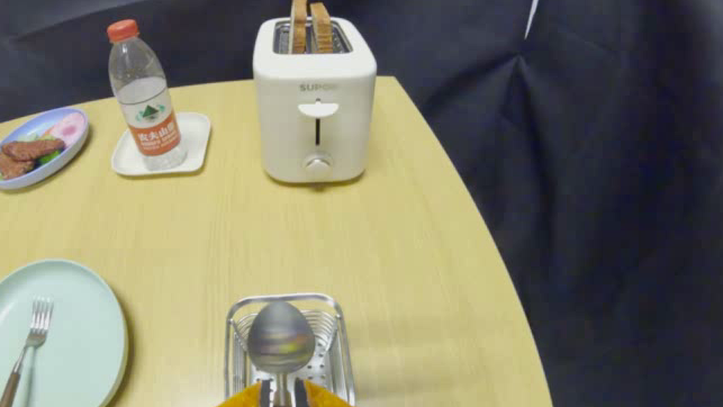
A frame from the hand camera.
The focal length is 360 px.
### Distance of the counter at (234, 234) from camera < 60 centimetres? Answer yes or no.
yes

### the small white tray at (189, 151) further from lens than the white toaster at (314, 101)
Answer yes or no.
yes

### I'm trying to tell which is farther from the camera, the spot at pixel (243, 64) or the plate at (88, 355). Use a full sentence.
Ranking the spot at pixel (243, 64) and the plate at (88, 355) by depth, the farther comes out as the spot at pixel (243, 64).

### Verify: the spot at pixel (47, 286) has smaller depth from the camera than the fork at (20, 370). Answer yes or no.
no

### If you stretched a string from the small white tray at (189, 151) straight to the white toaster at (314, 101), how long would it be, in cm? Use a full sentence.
Measured in 3D, the distance from the small white tray at (189, 151) to the white toaster at (314, 101) is 22.5 centimetres.

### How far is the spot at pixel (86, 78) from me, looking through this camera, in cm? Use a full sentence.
From the lens, the spot at pixel (86, 78) is about 57.9 centimetres away.

